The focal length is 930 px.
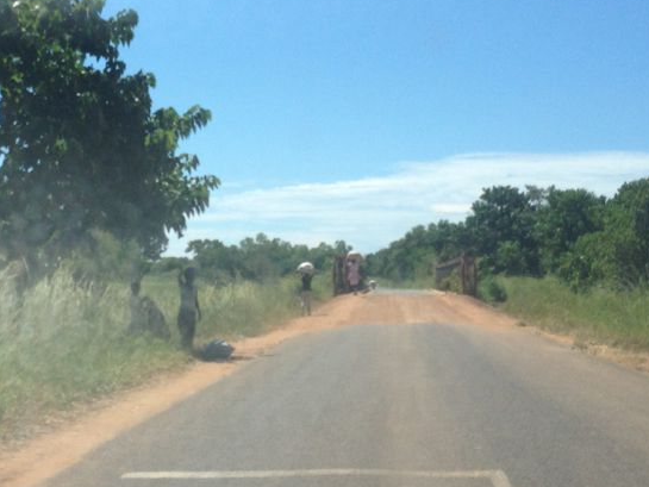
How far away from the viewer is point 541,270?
2691 inches

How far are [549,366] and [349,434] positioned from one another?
23.7ft

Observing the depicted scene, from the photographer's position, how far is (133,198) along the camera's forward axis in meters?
18.9

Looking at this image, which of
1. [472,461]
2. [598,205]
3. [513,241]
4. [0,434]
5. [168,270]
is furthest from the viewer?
[513,241]

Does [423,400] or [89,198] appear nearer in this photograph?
[423,400]

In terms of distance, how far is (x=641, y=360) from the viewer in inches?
704

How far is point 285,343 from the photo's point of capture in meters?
21.4

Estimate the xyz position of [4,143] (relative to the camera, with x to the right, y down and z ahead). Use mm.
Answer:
(-6222, -1943, 18247)

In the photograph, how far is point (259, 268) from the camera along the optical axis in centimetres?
4912

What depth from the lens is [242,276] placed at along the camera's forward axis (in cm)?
4338

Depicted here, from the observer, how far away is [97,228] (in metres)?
19.2

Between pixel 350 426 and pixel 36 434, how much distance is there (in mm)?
3373

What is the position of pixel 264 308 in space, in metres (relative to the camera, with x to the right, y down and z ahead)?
(-1.90, 2.09, 29.74)

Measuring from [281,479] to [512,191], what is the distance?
238 feet

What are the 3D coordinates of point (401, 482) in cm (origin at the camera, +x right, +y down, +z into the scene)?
(62, 192, 745)

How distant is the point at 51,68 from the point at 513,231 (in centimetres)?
6174

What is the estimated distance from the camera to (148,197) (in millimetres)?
19008

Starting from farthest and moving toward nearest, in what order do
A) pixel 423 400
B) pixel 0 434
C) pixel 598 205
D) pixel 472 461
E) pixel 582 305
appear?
1. pixel 598 205
2. pixel 582 305
3. pixel 423 400
4. pixel 0 434
5. pixel 472 461

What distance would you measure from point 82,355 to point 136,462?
6087mm

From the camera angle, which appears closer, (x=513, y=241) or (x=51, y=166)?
(x=51, y=166)

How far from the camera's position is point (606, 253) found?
115 ft

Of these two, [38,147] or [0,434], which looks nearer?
[0,434]

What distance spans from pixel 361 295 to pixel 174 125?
25.7 meters
